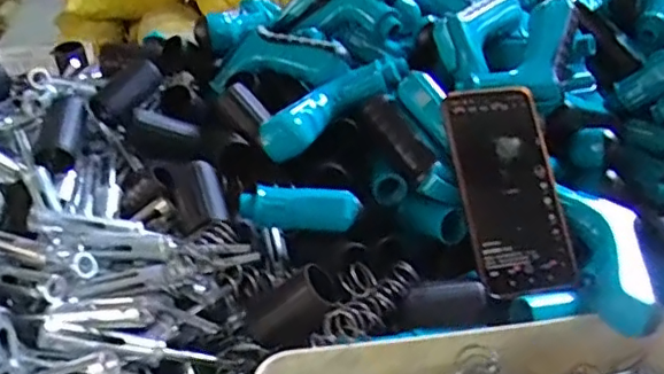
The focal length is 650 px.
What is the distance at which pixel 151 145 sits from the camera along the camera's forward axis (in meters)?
0.56

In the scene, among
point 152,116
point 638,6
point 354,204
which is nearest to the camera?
point 354,204

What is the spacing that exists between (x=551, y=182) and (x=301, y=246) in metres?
0.20

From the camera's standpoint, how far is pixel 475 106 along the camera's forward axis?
0.52 m

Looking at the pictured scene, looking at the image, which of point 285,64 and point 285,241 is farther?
point 285,64

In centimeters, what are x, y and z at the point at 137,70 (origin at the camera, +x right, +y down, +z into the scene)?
(-17.1, -10.2, 57.3)

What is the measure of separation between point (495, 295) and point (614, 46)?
34.0 centimetres

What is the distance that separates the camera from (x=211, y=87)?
621mm

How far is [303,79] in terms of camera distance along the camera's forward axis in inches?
23.96

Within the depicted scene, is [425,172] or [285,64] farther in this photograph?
[285,64]

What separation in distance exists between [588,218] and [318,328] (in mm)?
231

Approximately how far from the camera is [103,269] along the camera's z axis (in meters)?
0.47

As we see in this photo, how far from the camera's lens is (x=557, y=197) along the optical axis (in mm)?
507

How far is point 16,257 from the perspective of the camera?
0.46 metres

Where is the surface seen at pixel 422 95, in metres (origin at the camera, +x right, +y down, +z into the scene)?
(0.074, -0.075, 0.539)

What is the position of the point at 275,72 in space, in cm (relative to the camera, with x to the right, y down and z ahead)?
(-5.4, -10.8, 61.6)

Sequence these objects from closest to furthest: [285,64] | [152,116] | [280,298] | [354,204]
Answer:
1. [280,298]
2. [354,204]
3. [152,116]
4. [285,64]

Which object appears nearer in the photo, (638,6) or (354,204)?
(354,204)

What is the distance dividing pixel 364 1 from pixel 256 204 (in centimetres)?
27.4

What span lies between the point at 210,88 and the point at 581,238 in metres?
0.35

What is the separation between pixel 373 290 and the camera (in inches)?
18.18

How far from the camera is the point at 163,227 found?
51.0 cm

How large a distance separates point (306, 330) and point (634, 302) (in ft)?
0.74
